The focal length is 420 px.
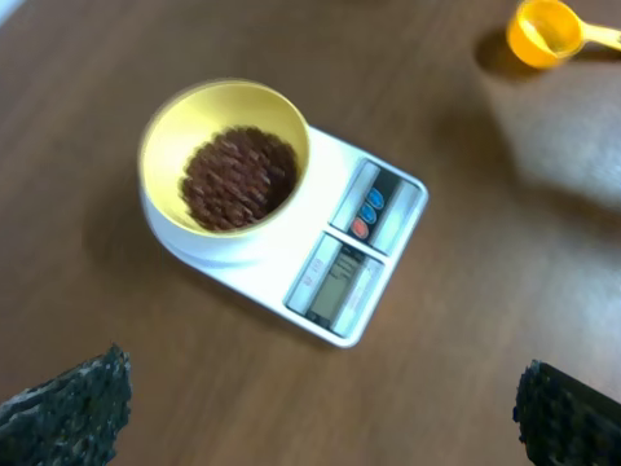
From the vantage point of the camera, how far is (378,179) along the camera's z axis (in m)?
0.35

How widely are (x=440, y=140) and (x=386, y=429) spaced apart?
25.1 centimetres

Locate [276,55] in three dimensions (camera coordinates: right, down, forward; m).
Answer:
(-0.034, -0.180, 0.426)

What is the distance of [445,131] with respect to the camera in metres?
0.39

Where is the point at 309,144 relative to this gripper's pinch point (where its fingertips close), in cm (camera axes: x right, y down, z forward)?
(-0.4, -9.6, 20.0)

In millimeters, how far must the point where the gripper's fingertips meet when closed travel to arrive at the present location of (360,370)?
243

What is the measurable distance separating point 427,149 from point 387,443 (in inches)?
9.80

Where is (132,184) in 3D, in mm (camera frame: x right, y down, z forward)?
(-162, -44, 390)

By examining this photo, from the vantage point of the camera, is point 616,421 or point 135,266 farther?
point 135,266

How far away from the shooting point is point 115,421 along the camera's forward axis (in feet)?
0.30

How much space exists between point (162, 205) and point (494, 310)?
26.8 centimetres

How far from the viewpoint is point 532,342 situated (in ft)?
1.06

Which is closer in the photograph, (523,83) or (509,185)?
(509,185)

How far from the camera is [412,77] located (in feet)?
1.33

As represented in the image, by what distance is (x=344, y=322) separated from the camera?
0.32 meters

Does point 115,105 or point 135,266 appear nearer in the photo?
point 135,266

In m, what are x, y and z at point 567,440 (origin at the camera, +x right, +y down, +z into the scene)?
(0.050, 0.041, 0.079)

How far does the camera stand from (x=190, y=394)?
32.8 centimetres

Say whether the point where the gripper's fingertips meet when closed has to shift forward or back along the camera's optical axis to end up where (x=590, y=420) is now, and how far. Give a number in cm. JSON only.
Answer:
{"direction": "back", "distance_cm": 2.4}

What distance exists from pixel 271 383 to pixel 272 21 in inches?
14.04

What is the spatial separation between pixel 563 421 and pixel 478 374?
0.855 feet

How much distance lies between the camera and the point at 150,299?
0.35 metres

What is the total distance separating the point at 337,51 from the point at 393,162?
13.6 cm

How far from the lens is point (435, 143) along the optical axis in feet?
1.25

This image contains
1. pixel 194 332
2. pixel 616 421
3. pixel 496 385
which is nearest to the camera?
pixel 616 421

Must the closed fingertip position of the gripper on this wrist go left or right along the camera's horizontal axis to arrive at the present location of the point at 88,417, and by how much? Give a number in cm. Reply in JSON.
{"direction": "left", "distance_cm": 4.6}

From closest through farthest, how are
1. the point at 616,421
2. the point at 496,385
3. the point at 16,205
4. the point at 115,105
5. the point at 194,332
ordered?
the point at 616,421
the point at 496,385
the point at 194,332
the point at 16,205
the point at 115,105
